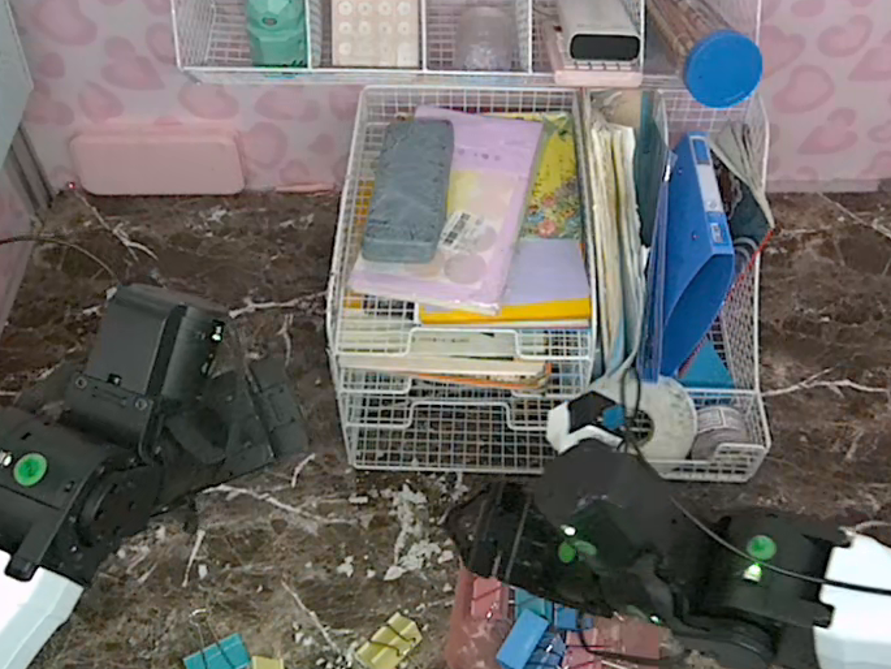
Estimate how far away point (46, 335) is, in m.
1.10
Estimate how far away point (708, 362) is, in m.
1.04
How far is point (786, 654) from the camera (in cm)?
53.3
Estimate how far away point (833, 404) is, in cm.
103.6
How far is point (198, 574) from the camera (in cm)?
91.7
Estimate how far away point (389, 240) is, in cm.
84.9
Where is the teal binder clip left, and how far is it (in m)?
(217, 664), 0.850 m
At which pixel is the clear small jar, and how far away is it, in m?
(484, 37), 0.969 m
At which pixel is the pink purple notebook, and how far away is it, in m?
(496, 158), 0.953 m
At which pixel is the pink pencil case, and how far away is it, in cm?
(99, 163), 120.3 cm
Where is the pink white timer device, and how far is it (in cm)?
(600, 47), 90.6 cm
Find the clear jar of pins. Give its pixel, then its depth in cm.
(716, 428), 94.8 cm
